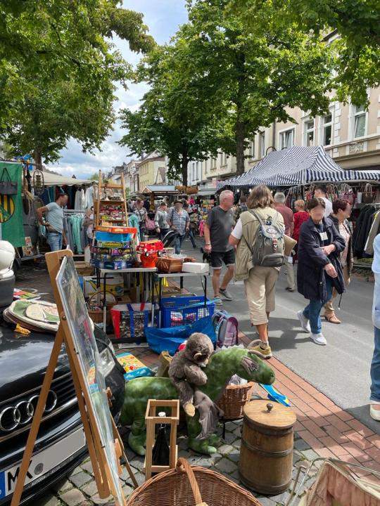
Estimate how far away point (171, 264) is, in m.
4.871
